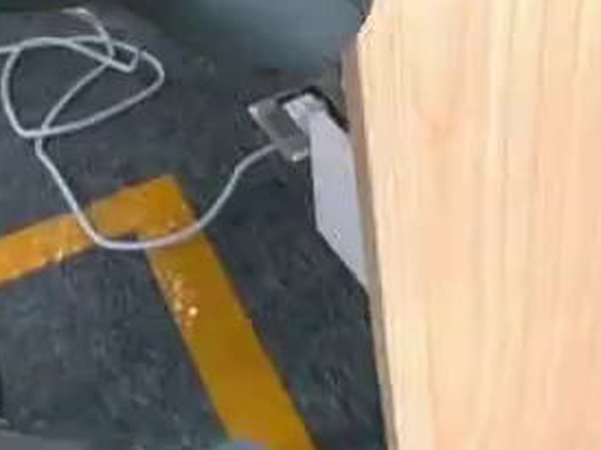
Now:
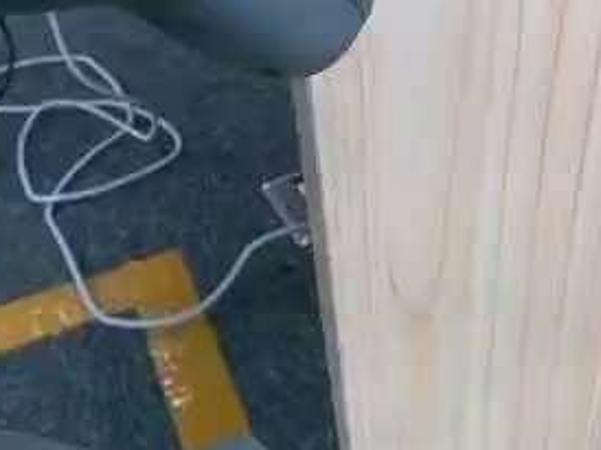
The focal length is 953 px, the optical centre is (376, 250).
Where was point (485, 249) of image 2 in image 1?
[495, 62]
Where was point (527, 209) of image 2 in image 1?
[532, 21]
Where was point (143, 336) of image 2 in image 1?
[144, 257]
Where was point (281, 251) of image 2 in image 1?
[272, 168]
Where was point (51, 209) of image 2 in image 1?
[41, 143]
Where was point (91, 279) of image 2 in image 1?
[87, 208]
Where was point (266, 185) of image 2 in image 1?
[252, 106]
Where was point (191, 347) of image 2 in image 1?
[192, 264]
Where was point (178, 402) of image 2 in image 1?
[183, 315]
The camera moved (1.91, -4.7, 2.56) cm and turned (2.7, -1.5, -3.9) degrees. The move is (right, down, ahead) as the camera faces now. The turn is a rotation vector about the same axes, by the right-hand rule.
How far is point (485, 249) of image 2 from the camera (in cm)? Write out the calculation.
Match in image 1: (495, 62)
Lens distortion: small
Without the rotation = (495, 62) rotated by (-2.7, 1.5, 3.9) degrees = (530, 117)
Parallax in y = 117 − 249 = -132 px
Pixels from centre = 117 − 250 = -133 px
Depth = (focal length × move down − pixels from centre × move ahead) ÷ parallax = (953 × (-4.7) − (-133) × 2.56) ÷ (-132) = (-4479.1 − (-340.48)) ÷ (-132) = -4138.62 ÷ (-132) = 31.4 cm
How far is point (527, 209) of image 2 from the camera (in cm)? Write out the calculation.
Match in image 1: (532, 21)
Lens distortion: small
Without the rotation = (532, 21) rotated by (-2.7, 1.5, 3.9) degrees = (570, 79)
Parallax in y = 79 − 209 = -130 px
Pixels from centre = 79 − 250 = -171 px
Depth = (focal length × move down − pixels from centre × move ahead) ÷ parallax = (953 × (-4.7) − (-171) × 2.56) ÷ (-130) = (-4479.1 − (-437.76)) ÷ (-130) = -4041.34 ÷ (-130) = 31.1 cm
